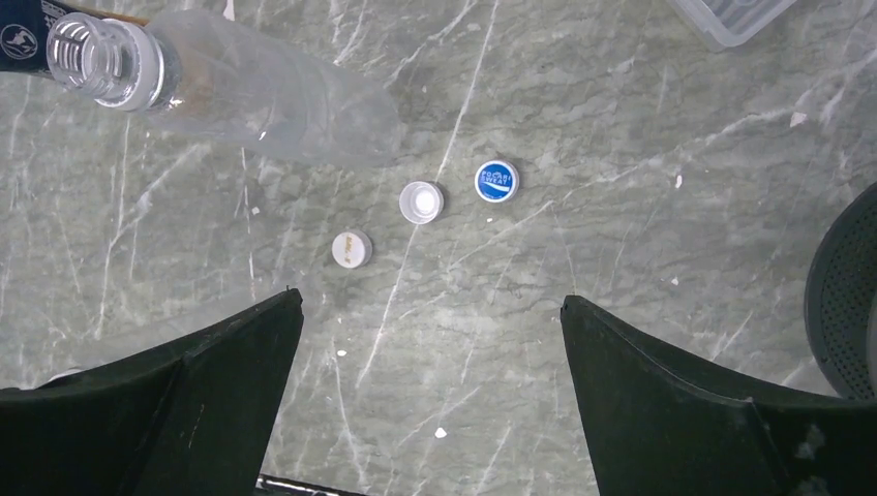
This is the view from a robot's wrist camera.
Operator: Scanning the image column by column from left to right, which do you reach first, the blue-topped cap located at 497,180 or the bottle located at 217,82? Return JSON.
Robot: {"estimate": "the bottle"}
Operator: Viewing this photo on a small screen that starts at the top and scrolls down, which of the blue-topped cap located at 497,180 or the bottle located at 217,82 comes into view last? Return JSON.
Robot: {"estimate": "the blue-topped cap"}
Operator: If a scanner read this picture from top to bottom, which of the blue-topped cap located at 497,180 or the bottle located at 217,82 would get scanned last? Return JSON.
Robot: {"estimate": "the blue-topped cap"}
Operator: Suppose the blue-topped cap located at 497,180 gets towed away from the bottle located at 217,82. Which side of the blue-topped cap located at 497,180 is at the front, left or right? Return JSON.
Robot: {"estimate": "right"}
